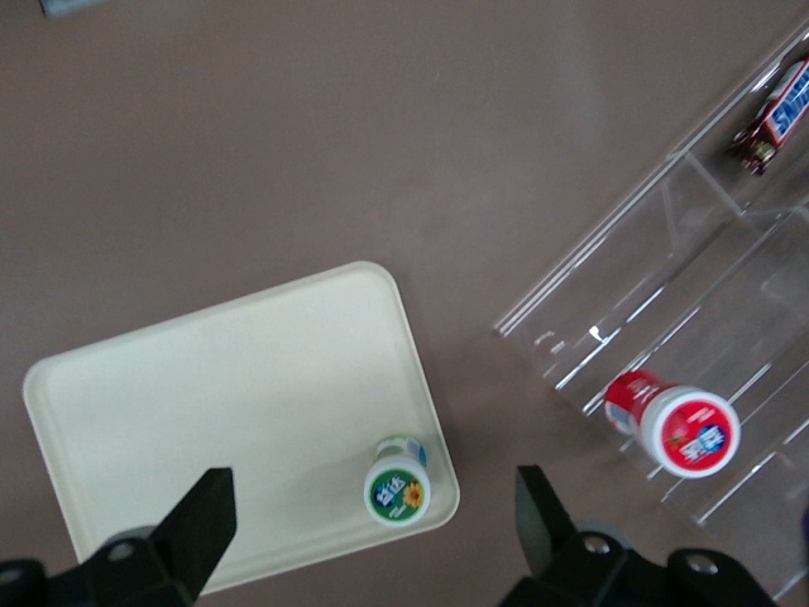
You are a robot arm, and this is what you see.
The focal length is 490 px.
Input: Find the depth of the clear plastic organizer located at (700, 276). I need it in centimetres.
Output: about 46.1 cm
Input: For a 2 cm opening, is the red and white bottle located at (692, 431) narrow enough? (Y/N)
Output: N
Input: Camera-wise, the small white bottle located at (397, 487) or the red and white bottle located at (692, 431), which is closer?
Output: the red and white bottle
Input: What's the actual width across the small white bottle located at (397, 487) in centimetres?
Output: about 5.2 cm
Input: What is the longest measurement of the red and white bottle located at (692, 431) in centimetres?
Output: about 9.3 cm
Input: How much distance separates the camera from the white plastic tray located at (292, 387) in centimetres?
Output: about 47.5 cm
